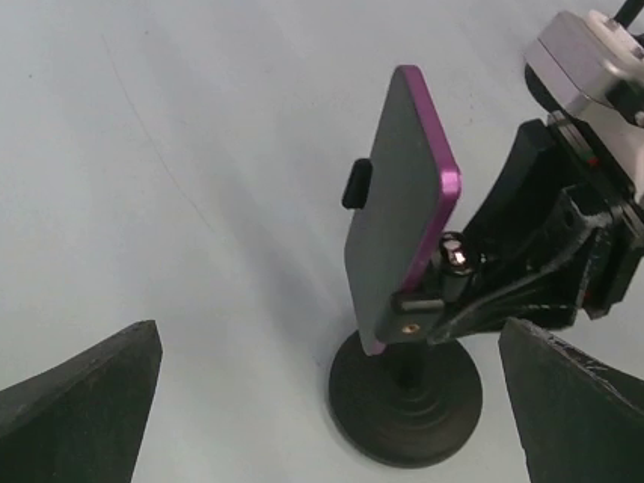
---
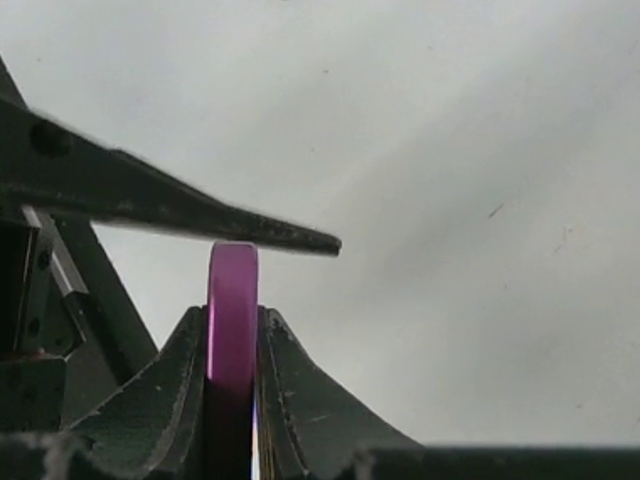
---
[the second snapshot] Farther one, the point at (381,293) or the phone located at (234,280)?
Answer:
the point at (381,293)
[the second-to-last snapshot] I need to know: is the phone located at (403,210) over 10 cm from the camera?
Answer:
yes
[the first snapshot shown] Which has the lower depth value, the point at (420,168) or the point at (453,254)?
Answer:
the point at (420,168)
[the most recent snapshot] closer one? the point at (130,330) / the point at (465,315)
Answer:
the point at (465,315)
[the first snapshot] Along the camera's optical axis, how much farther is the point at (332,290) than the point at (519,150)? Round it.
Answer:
19 cm
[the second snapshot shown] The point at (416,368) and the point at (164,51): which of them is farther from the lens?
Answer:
the point at (164,51)
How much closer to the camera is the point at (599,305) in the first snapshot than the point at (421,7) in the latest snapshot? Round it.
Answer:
14 cm
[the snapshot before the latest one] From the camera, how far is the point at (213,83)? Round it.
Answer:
56 cm
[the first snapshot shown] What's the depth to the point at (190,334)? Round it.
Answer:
44 cm
